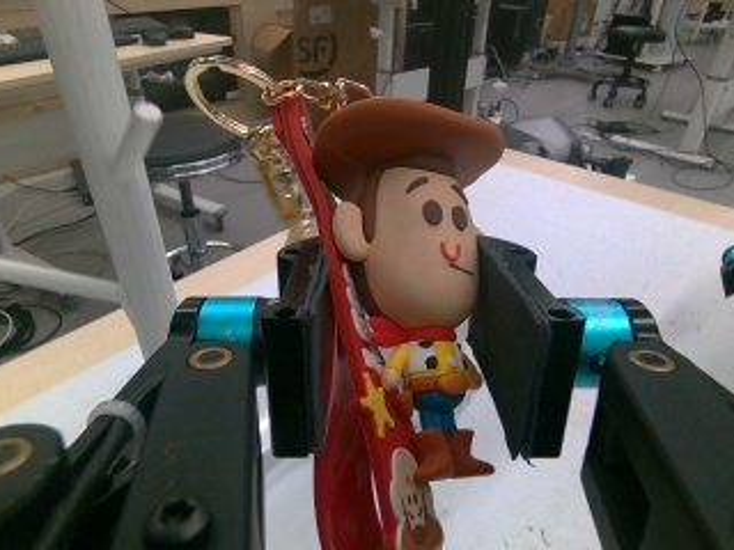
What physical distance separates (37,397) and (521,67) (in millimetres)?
4150

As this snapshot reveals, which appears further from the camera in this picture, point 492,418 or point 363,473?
point 492,418

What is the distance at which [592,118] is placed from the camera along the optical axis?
312.6cm

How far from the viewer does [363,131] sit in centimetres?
10.5

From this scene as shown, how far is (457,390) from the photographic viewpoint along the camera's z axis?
93 mm

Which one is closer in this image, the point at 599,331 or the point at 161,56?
the point at 599,331

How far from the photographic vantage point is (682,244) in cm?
53.6

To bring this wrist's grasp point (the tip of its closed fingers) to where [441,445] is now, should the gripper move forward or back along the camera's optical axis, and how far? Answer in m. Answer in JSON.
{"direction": "back", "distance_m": 0.023}

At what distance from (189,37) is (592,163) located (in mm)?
1771

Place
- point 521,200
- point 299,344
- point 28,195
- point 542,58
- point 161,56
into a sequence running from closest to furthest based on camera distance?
point 299,344 → point 521,200 → point 161,56 → point 28,195 → point 542,58

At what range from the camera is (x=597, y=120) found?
3.097m

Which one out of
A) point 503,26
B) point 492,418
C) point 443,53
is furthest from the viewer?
point 503,26

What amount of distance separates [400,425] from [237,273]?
39.3 cm

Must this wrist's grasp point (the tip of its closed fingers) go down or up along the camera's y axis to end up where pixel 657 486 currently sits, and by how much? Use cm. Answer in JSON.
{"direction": "down", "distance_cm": 1.7}

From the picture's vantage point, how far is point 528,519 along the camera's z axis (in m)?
0.272

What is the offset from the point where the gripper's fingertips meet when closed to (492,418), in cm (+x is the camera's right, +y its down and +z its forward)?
(7.5, 8.7, 21.6)

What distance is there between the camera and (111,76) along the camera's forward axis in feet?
0.524

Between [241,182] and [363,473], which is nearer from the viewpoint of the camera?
[363,473]

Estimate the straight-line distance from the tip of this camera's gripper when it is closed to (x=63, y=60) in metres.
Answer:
0.133

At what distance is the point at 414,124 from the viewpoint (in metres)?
0.103

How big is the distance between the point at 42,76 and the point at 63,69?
1.194 metres

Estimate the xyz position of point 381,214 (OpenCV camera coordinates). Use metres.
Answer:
(0.003, -0.013, 0.105)

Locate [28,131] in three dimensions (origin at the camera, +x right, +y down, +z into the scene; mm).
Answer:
(-1030, -437, 1485)

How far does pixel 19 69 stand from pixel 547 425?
1.406 metres

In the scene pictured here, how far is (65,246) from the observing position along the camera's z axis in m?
1.683

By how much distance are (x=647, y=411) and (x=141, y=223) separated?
176mm

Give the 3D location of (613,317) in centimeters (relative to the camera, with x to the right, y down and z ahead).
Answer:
(4.2, 0.7, 8.5)
